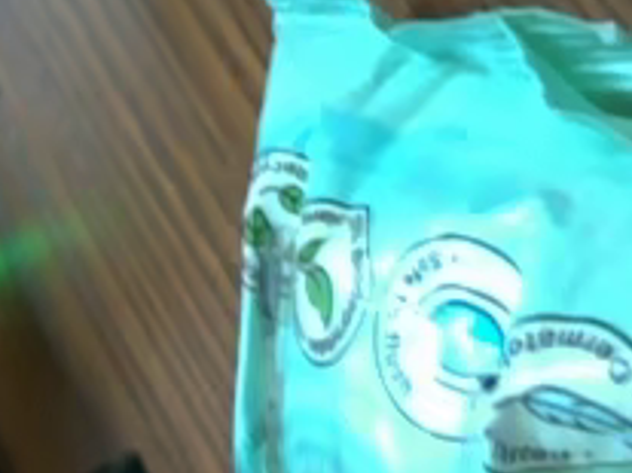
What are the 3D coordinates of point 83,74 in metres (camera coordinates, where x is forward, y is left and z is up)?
(0.191, 0.042, 0.030)

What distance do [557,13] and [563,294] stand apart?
0.054 metres

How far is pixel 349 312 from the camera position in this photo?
7.4 cm

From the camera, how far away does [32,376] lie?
26.0cm

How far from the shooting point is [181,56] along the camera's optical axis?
16.3 centimetres

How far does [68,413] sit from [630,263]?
0.212 meters

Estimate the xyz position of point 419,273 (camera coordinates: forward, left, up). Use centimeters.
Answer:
(6.6, -0.7, -0.2)

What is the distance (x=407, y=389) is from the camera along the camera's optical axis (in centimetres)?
6.8

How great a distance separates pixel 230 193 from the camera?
0.163 metres

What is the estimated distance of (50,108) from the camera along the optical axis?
207mm

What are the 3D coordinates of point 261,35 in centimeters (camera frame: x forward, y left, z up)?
(14.4, 0.7, 2.9)

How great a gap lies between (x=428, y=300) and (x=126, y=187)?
0.437 feet

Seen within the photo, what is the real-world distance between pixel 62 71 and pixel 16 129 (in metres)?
0.029

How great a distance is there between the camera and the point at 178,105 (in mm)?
168

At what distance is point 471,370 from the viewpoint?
0.063 meters

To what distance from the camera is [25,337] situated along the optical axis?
0.255 metres
